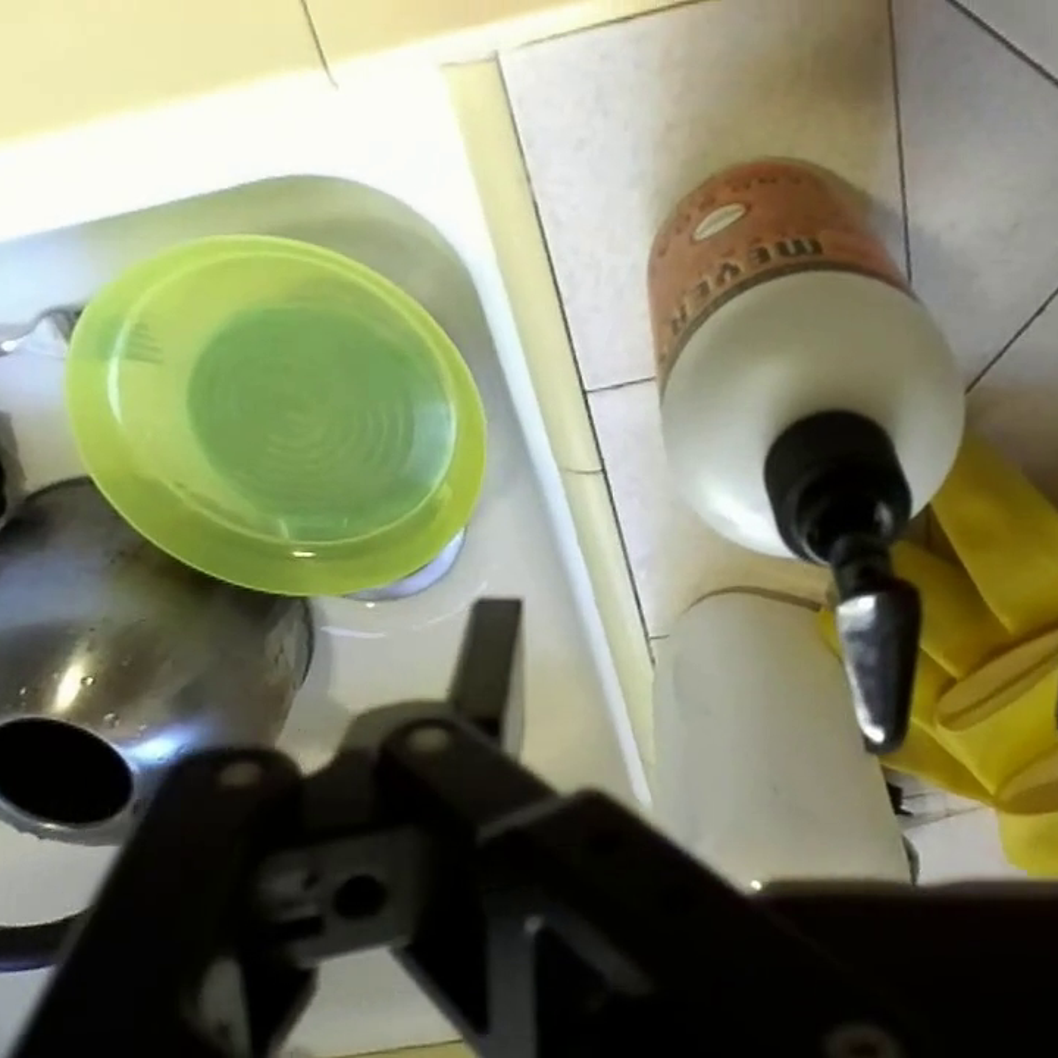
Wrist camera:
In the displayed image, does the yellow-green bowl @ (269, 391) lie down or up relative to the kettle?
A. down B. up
B
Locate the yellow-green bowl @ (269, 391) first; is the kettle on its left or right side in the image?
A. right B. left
B
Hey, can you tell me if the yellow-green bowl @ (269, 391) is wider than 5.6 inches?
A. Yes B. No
A
